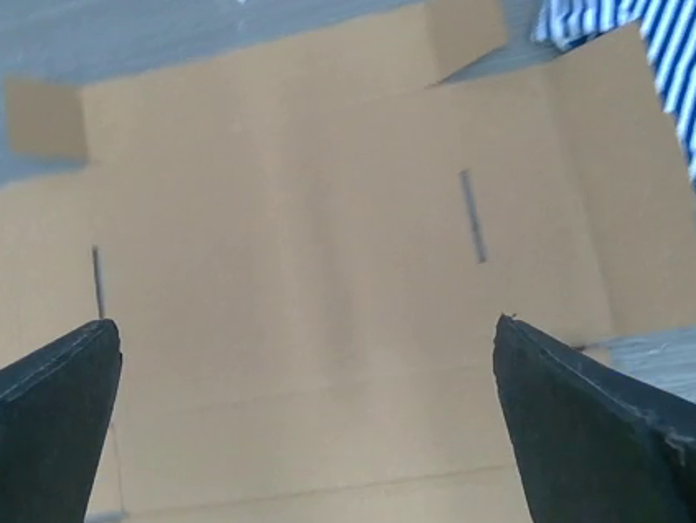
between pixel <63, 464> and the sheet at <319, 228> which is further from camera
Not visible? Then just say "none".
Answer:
sheet at <319, 228>
